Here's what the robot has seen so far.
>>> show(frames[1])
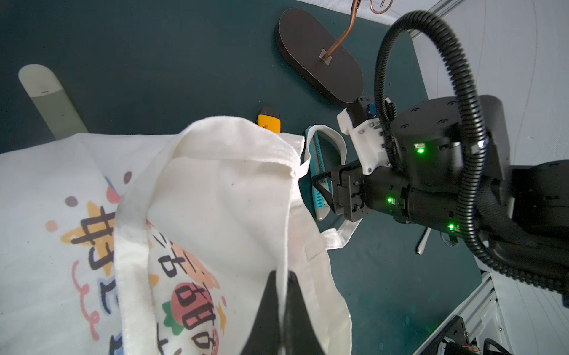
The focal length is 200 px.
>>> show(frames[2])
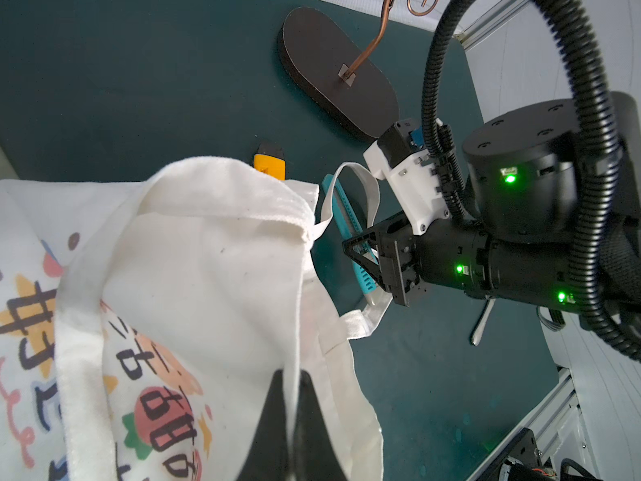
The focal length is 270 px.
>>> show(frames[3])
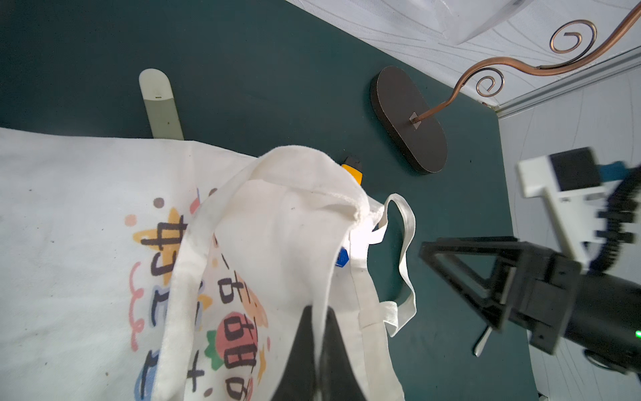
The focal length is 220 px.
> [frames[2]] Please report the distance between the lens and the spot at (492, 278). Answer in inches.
about 8.5 in
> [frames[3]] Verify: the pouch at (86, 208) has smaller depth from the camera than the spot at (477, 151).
yes
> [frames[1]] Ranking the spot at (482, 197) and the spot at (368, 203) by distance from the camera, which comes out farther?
the spot at (368, 203)
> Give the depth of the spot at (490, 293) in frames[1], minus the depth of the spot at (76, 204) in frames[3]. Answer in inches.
13.8 in
